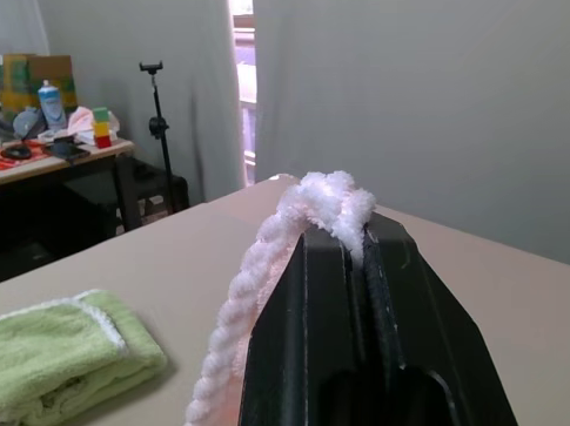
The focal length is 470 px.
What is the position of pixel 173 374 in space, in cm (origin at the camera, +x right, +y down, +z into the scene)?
(-11.1, 16.2, 47.1)

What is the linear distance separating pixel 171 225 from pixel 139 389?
364 millimetres

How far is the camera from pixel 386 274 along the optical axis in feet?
0.235

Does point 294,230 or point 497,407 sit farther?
point 294,230

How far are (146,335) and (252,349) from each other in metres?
0.458

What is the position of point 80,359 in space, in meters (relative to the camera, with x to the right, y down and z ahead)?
(-0.183, 0.132, 0.424)

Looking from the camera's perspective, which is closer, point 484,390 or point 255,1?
point 484,390

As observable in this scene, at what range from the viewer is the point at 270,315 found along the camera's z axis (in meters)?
0.071

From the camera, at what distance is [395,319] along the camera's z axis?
6.4cm

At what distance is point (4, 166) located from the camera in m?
1.356

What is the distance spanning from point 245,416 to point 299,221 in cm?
4.6

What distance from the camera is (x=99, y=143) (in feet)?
4.877

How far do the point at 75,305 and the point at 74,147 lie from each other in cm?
112.5

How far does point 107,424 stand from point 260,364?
0.423 meters

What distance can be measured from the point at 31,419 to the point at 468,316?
44.1 cm

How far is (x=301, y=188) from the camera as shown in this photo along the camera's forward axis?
4.00 inches

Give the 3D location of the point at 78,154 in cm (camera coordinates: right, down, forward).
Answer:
(-63.8, -18.3, 143.8)

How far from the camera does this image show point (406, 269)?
0.240 feet

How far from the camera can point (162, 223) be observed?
0.792 metres

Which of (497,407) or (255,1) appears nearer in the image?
(497,407)

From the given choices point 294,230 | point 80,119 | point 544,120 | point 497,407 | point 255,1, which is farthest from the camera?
point 80,119

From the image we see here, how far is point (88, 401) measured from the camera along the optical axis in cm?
43.2

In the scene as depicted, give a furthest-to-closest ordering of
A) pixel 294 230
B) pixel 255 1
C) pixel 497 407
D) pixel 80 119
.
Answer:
pixel 80 119 > pixel 255 1 > pixel 294 230 > pixel 497 407
